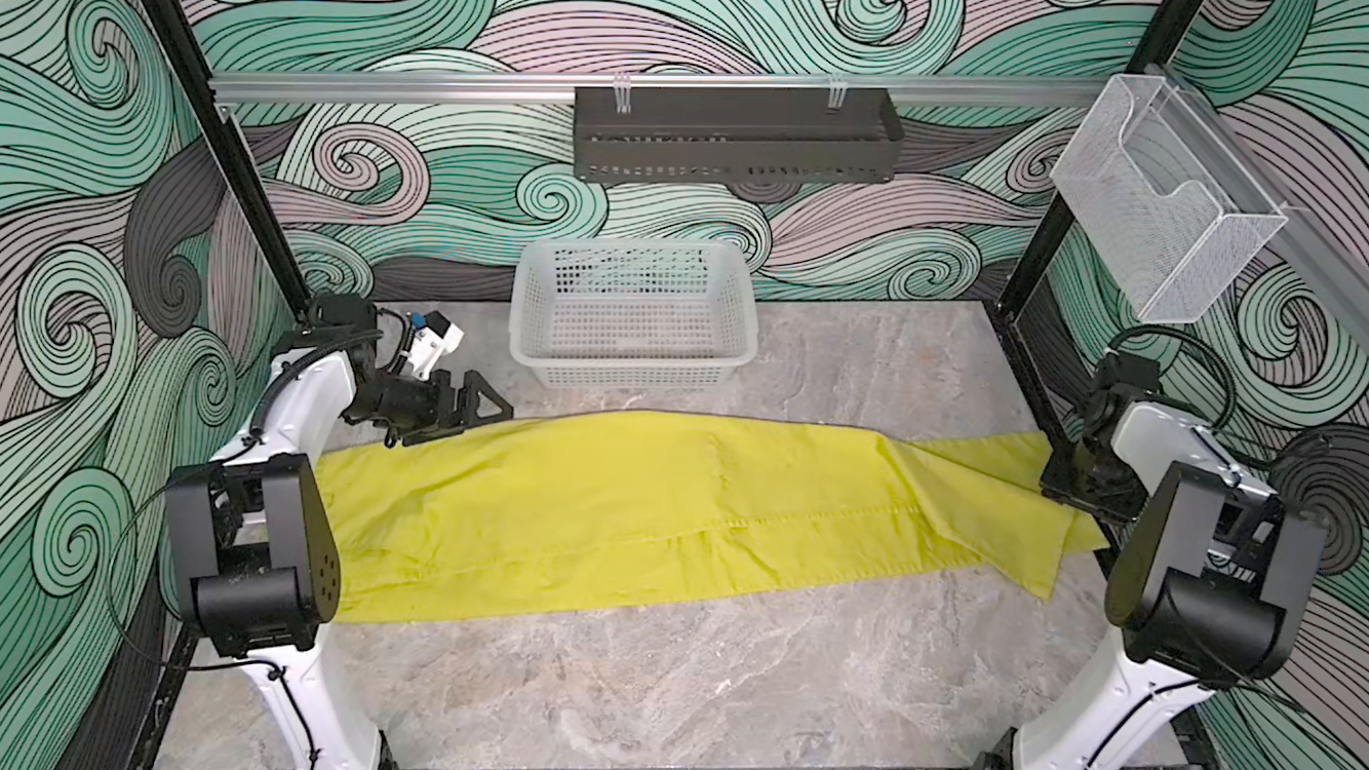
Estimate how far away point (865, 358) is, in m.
1.17
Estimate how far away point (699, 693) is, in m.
0.84
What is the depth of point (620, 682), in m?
0.85
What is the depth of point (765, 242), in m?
1.20
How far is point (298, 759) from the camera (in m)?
0.61
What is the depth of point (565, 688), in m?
0.85
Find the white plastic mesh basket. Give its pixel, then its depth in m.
(592, 315), 1.214 m
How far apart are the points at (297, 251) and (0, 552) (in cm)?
63.2
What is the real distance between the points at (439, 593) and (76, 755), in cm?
38.5
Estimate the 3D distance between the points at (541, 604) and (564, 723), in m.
0.14
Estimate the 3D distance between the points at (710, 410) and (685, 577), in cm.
26.7
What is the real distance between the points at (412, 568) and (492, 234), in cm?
53.2
